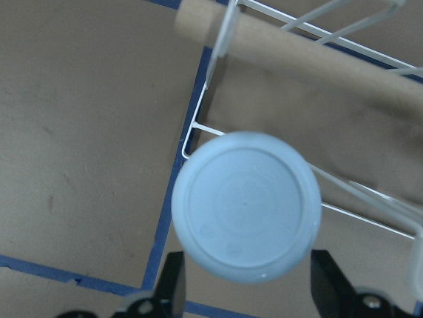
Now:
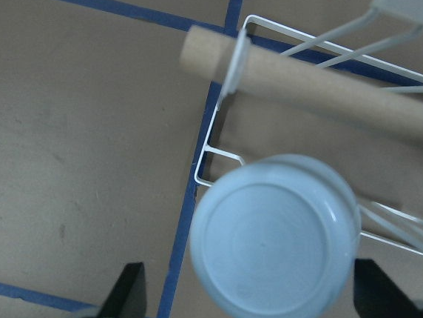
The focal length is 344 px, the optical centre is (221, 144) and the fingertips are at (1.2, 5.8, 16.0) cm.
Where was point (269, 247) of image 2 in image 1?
[251, 205]
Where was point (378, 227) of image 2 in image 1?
[353, 201]
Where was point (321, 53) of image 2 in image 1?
[304, 34]
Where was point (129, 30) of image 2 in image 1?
[122, 6]
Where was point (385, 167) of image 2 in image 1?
[363, 148]
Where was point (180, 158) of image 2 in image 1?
[168, 134]
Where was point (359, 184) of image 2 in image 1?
[337, 164]
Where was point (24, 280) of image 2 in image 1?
[11, 249]
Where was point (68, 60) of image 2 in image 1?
[59, 34]
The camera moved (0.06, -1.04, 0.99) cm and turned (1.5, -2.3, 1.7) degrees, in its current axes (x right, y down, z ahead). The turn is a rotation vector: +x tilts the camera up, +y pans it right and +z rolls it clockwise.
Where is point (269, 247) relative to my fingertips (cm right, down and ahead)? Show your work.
Match in image 1: (251, 205)
Lens distortion: small
Corrected for the turn = (251, 205) rotated by (-1.5, 2.3, -1.7) degrees = (267, 213)
Parallax in y = 213 − 247 = -34 px
Pixels from centre = 213 − 144 = 69 px
Depth = (focal length × move down − pixels from centre × move ahead) ÷ parallax = (344 × (-1.04) − 69 × 0.99) ÷ (-34) = (-357.76 − 68.31) ÷ (-34) = -426.07 ÷ (-34) = 12.5 cm
Right of the camera = (x − centre x) × depth ÷ focal length = (269 − 221) × 12.5 ÷ 344 = 1.7 cm
Down from the camera = (y − centre y) × depth ÷ focal length = (247 − 144) × 12.5 ÷ 344 = 3.7 cm
From the fingertips = (right, down, depth) − fingertips = (1.7, 3.7, 12.5) − (1.2, 5.8, 16.0) = (0.5, -2.1, -3.5) cm
Between the fingers? no
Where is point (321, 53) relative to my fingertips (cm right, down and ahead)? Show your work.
Match in image 1: (304, 34)
Lens distortion: small, but the shift is too small to rely on once the turn is undone
Depth by eye ≈ 26.4 cm
Right of the camera = (x − centre x) × depth ÷ focal length = (321 − 221) × 26.4 ÷ 344 = 7.7 cm
Down from the camera = (y − centre y) × depth ÷ focal length = (53 − 144) × 26.4 ÷ 344 = -7.0 cm
From the fingertips = (right, down, depth) − fingertips = (7.7, -7.0, 26.4) − (1.2, 5.8, 16.0) = (6.5, -12.8, 10.4) cm
Between the fingers? no
